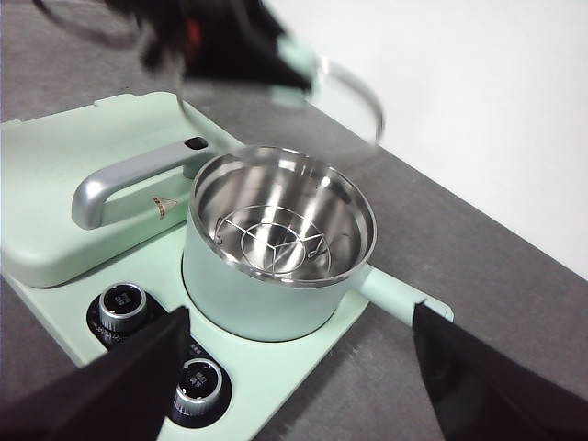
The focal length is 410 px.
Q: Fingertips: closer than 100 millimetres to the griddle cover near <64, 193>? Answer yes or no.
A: no
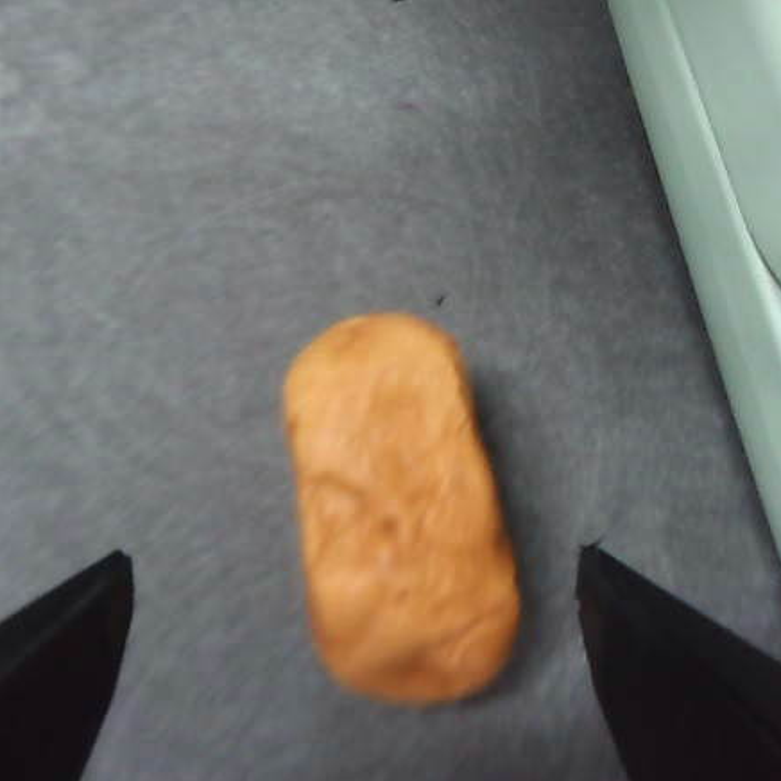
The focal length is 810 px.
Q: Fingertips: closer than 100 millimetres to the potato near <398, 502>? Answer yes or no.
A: yes
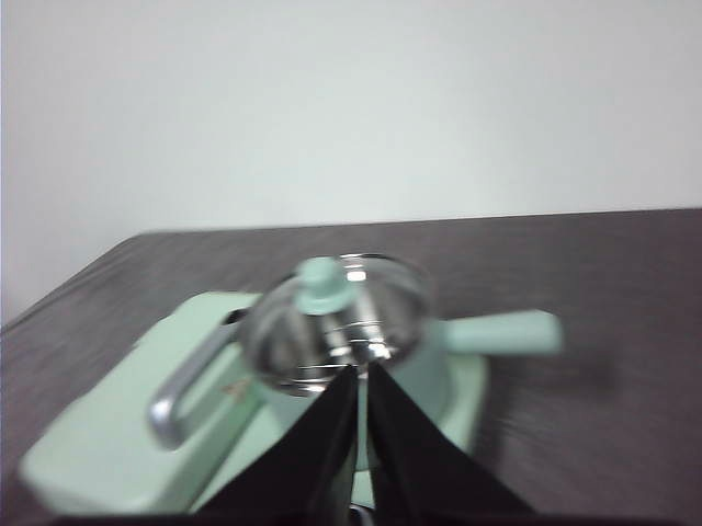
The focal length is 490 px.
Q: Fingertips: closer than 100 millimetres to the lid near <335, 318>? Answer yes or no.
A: no
